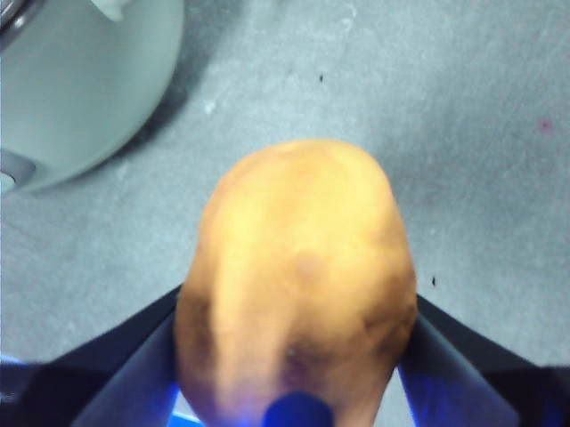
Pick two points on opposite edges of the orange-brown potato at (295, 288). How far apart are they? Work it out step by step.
Actual size ≈ 5.8 cm
Opposite edges: (294, 390), (297, 141)
Size in pixels = sqrt((297 - 294)^2 + (390 - 141)^2) = 249 px
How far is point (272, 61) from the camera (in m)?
0.310
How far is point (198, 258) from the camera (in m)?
0.095
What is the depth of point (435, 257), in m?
0.276
